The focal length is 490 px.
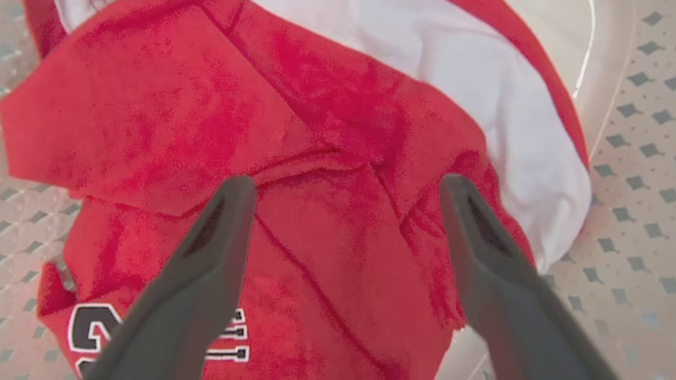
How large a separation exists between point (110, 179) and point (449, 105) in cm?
12.2

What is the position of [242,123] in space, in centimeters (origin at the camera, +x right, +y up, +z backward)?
(-3.3, 2.3, -17.0)

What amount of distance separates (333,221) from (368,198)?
1.5cm

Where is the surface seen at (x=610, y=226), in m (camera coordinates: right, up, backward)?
(0.094, -0.013, -0.162)

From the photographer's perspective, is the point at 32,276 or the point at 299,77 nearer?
the point at 299,77

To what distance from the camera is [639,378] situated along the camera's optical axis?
0.137m

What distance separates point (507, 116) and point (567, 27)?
4.7 centimetres

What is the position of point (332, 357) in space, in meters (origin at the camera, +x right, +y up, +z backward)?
(-0.001, -0.057, -0.169)

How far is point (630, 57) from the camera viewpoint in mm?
169

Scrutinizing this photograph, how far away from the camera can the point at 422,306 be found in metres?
0.173

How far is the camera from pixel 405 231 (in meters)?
0.177

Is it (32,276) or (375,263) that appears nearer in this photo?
(375,263)

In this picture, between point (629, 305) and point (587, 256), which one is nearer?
point (629, 305)

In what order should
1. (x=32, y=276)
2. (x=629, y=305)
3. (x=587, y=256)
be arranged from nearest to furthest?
(x=629, y=305), (x=587, y=256), (x=32, y=276)

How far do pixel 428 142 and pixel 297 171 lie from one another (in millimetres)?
48

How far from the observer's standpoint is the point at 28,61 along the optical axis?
167mm

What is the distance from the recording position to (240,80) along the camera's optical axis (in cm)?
17.1

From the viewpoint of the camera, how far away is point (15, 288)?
0.621 feet

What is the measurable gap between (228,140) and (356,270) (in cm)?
6.4

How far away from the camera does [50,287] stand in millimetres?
187

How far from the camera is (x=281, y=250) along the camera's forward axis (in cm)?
17.4

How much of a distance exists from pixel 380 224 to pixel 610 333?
81 millimetres

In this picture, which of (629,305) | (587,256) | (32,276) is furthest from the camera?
(32,276)
